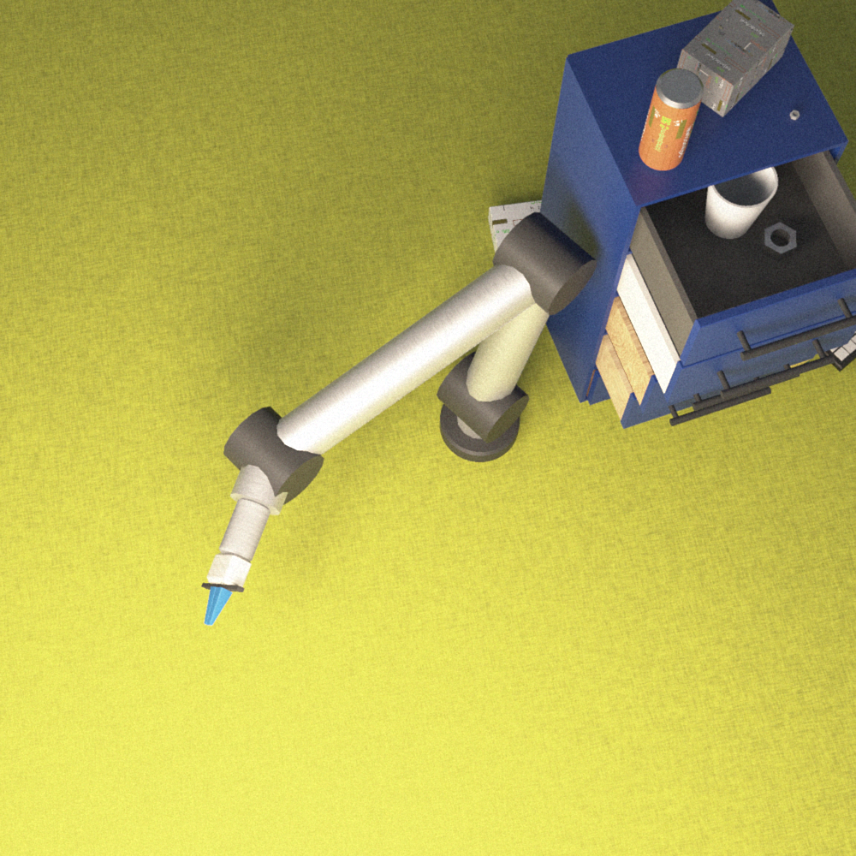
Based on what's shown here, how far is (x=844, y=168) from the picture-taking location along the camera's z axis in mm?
2437

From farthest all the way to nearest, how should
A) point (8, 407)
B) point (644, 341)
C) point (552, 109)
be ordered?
point (552, 109) > point (8, 407) > point (644, 341)

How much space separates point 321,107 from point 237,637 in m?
0.901

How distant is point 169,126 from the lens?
2443mm

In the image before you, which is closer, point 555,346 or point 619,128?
point 619,128

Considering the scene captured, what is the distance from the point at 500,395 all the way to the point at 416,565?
28.3 centimetres

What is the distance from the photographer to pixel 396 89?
8.133ft

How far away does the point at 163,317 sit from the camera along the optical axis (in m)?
2.310

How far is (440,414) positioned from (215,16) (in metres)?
0.835

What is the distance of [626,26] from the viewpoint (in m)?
2.537

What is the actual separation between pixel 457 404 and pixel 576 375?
8.61 inches

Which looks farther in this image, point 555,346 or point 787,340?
point 555,346

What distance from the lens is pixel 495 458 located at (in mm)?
2221

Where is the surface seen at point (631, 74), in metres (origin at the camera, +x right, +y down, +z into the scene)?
(0.246, -0.429, 1.805)

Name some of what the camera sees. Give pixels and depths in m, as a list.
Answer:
- box (735, 51): 1.745 m
- can (670, 119): 1.654 m

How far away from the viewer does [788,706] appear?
82.51 inches

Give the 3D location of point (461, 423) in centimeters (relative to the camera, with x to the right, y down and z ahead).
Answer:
(5.0, -0.7, 218.9)

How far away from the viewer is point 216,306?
231.8cm
